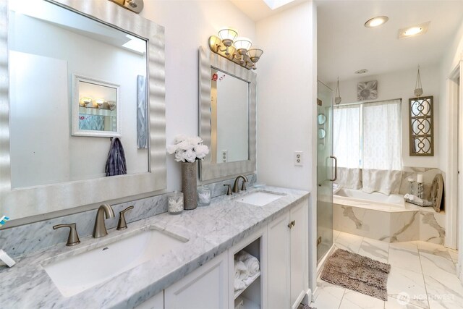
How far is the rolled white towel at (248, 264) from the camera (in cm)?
115.7
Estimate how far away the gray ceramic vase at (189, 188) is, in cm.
131.3
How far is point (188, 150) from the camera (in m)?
1.289
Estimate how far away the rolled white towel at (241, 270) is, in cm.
108.3
